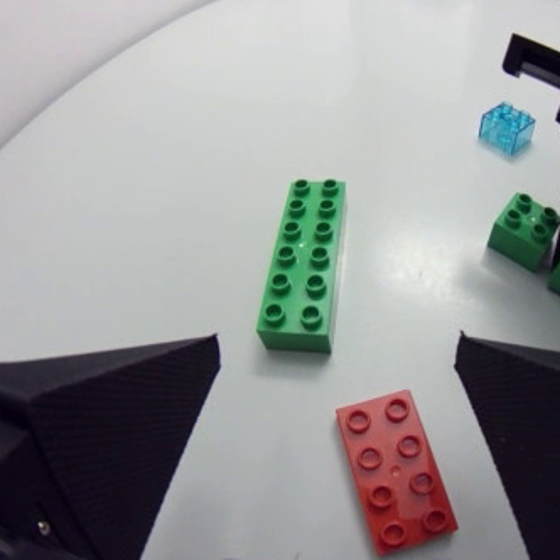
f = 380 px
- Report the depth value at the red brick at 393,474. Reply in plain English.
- 12.5 centimeters or so.
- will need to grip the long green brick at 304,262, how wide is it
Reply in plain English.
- Just about 3.1 centimeters.
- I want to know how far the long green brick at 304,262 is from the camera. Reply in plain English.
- 18.1 centimeters.
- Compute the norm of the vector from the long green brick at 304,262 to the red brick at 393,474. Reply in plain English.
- Somewhere around 10.3 centimeters.
